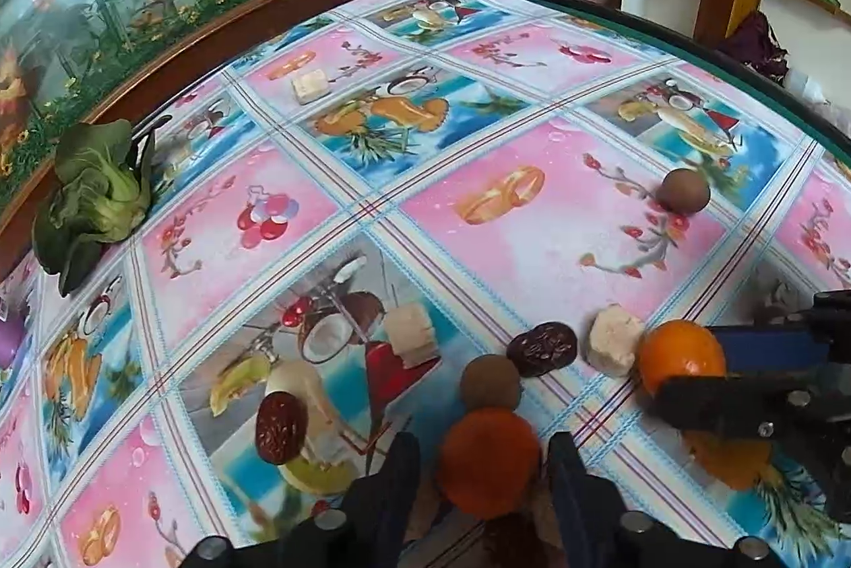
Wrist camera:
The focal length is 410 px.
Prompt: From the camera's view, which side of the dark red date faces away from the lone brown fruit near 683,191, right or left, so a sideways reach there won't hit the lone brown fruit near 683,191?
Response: left

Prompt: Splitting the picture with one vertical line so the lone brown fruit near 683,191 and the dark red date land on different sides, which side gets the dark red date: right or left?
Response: left

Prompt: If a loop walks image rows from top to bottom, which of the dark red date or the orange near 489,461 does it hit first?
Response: the dark red date

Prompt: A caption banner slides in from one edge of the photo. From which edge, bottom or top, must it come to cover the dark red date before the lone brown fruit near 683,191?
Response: bottom

